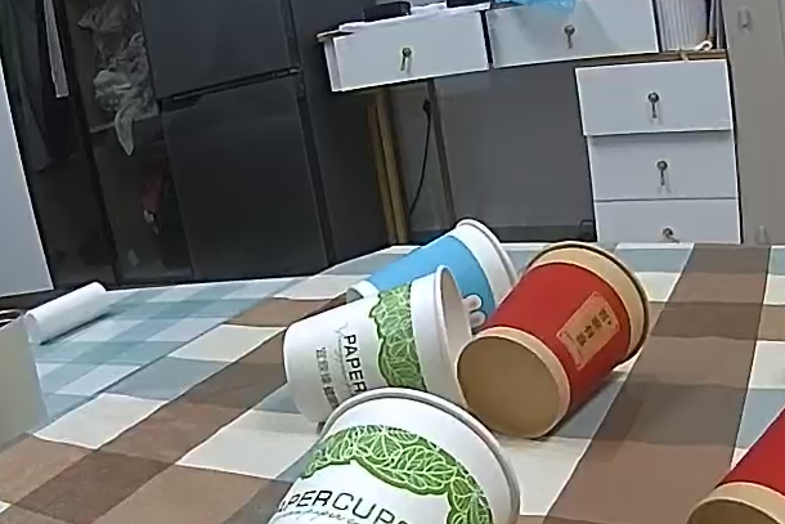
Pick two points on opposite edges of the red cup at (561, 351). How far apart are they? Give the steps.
True span ≈ 6.0 cm
Opposite edges: (506, 296), (596, 386)
Apparent span = √((596 − 506)² + (386 − 296)²) = 127 px
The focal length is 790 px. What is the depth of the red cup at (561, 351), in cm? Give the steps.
Depth = focal length × true span ÷ apparent span = 790 × 6.0 ÷ 127 = 37.3 cm
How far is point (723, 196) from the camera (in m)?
1.646
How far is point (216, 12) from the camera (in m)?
1.962
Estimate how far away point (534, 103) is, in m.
2.139
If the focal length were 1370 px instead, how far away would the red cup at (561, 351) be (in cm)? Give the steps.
Depth = focal length × true span ÷ apparent span = 1370 × 6.0 ÷ 127 = 64.7 cm
